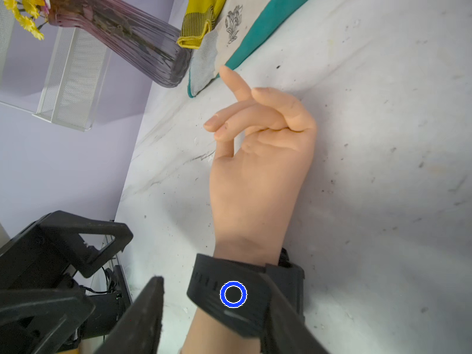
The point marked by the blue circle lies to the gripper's right.
